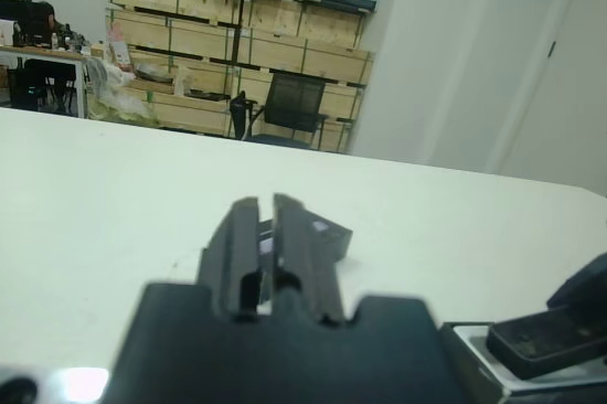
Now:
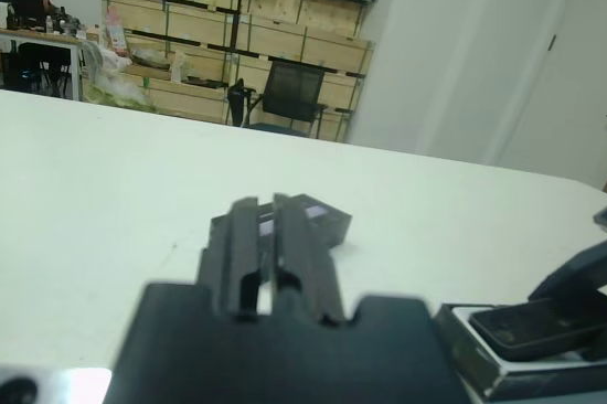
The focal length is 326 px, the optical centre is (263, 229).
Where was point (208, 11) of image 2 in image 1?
[209, 26]
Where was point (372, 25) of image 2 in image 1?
[371, 36]
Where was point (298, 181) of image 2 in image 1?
[299, 194]
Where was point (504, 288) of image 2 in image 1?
[509, 302]
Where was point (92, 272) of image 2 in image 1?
[91, 292]
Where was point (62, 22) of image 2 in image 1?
[67, 39]
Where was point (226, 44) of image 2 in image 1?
[228, 58]
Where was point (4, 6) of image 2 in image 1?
[11, 23]
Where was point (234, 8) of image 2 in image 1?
[235, 22]
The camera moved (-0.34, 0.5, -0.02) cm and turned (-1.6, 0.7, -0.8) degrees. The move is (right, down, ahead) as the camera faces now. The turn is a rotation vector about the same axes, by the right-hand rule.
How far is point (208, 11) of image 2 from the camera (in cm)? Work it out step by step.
Match in image 1: (209, 26)
Lens distortion: small
With the camera's turn undone = (209, 26) rotated by (1.6, -0.7, 0.8) degrees = (207, 12)
Shift in x = 207 - 208 = -1 px, too small to triangulate
Depth ≈ 235.4 cm
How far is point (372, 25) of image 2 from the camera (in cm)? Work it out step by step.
Match in image 1: (371, 36)
Lens distortion: small
With the camera's turn undone = (371, 36) rotated by (1.6, -0.7, 0.8) degrees = (371, 26)
Shift in x = 371 - 372 = -1 px, too small to triangulate
Depth ≈ 224.1 cm
